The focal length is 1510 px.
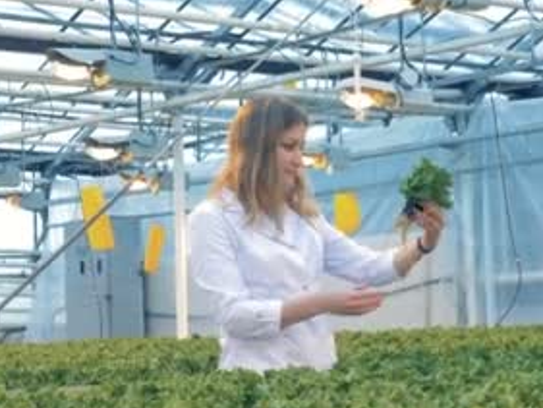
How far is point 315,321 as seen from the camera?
4.55 meters

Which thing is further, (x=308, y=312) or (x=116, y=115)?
(x=116, y=115)

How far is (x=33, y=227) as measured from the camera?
28438 mm

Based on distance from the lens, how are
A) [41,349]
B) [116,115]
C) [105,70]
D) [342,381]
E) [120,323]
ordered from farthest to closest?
[120,323]
[116,115]
[41,349]
[105,70]
[342,381]

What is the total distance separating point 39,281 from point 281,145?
20.5 m

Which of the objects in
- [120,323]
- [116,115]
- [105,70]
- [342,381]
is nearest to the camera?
[342,381]

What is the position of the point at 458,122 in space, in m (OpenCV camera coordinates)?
(2.48, -1.07, 20.08)

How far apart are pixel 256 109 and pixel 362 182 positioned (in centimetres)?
1706

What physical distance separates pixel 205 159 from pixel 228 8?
29.4 ft

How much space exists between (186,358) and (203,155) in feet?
57.6

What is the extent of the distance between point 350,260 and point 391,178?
638 inches

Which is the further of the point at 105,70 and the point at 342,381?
the point at 105,70

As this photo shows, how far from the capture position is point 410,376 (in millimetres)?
4342

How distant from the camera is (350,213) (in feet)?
42.8

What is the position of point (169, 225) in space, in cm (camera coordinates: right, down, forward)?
(-163, 34, 2411)

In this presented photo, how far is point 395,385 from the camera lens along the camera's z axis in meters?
3.55

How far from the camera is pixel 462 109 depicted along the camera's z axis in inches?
732

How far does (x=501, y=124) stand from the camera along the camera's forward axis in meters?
19.2

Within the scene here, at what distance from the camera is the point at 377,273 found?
183 inches

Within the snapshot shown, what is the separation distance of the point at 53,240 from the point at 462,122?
31.3 feet

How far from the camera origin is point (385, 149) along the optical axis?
825 inches

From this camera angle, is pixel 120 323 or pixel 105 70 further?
pixel 120 323

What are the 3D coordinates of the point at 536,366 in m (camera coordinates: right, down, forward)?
(0.86, 0.53, 4.93)
